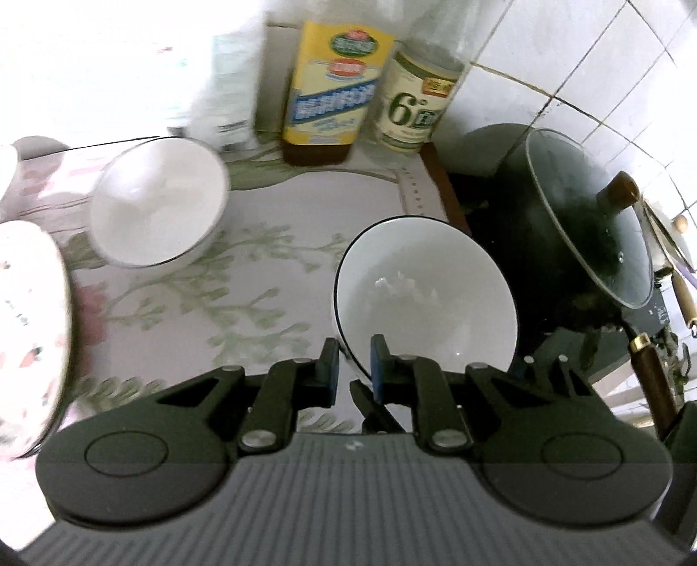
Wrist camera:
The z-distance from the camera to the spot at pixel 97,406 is 180 mm.
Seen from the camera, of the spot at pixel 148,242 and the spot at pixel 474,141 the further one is the spot at pixel 474,141.
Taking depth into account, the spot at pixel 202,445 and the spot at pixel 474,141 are 473 mm apart.
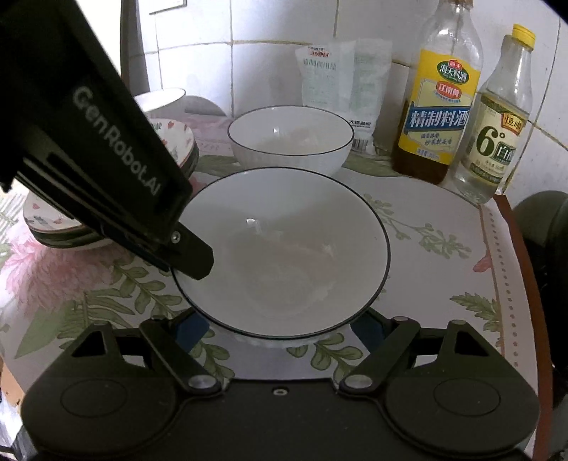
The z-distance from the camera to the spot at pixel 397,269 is 199 mm.
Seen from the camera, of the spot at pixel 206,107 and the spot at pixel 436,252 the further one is the spot at pixel 206,107.
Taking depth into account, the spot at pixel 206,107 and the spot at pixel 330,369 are 427 mm apart.
